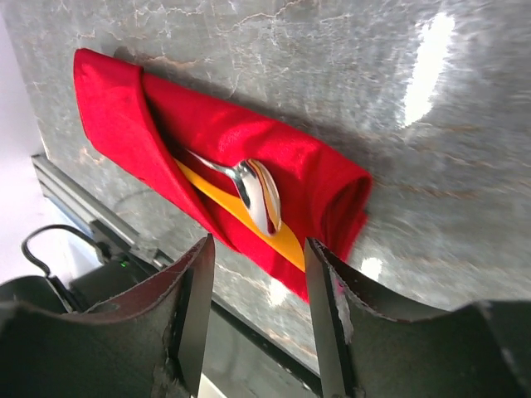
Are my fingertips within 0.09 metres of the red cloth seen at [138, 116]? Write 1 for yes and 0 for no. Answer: 0
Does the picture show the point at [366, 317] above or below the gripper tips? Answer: below
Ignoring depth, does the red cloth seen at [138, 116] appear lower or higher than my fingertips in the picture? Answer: higher
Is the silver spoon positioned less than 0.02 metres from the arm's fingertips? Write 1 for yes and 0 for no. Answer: 0
